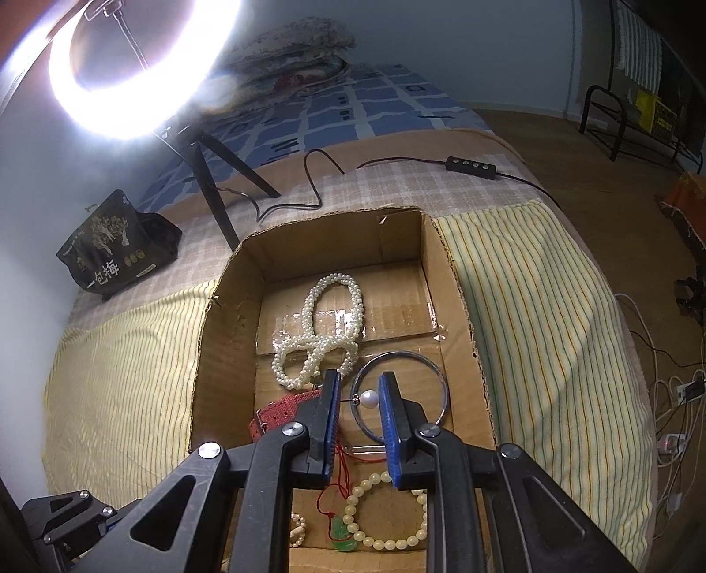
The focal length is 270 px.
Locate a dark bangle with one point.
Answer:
[436, 388]

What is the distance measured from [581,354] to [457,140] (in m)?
0.379

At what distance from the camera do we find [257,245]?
0.743 ft

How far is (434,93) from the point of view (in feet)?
1.918

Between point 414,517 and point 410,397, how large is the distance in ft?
0.293

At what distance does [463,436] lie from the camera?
0.488 ft

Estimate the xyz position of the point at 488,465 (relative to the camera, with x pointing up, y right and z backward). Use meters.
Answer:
(-0.048, 0.040, -0.064)

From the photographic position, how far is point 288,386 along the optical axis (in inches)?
7.99

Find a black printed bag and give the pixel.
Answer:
(114, 246)

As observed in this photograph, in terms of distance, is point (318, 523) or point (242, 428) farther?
point (242, 428)

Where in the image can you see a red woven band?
(282, 411)

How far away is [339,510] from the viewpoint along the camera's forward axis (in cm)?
15.0

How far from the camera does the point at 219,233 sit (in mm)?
352

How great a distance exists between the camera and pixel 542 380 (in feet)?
0.549

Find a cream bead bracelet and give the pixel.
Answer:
(389, 511)

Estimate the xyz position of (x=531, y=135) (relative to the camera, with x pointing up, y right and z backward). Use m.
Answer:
(0.861, 0.892, -0.951)

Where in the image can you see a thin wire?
[367,400]

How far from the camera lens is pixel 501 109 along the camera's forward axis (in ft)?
3.787

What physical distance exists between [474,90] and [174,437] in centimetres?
185.6

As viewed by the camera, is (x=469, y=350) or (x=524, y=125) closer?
(x=469, y=350)

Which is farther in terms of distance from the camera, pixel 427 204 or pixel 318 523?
pixel 427 204

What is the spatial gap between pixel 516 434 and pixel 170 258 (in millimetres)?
473

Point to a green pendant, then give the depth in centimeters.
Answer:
[342,534], 13.8 centimeters
